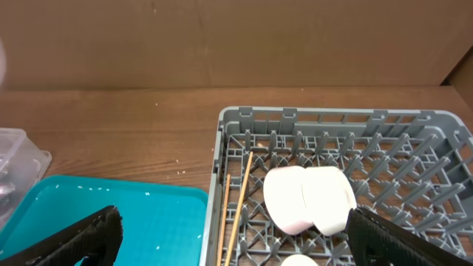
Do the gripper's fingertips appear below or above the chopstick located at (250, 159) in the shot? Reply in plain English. The gripper's fingertips appear below the chopstick located at (250, 159) in the shot.
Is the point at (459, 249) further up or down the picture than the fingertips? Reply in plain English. In the picture, the point at (459, 249) appears further down.
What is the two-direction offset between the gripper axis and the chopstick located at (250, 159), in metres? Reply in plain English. To line the gripper up with the chopstick located at (250, 159) in its own frame, it should move 0.030 m right and 0.181 m down.
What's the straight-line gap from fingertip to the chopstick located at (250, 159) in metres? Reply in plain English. Around 0.394 m to the chopstick located at (250, 159).
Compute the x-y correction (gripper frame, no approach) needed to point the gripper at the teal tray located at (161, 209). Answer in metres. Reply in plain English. Move the gripper 0.153 m left and 0.280 m down.
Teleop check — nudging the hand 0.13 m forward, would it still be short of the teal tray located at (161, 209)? yep
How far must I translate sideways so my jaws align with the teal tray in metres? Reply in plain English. 0.153 m left.
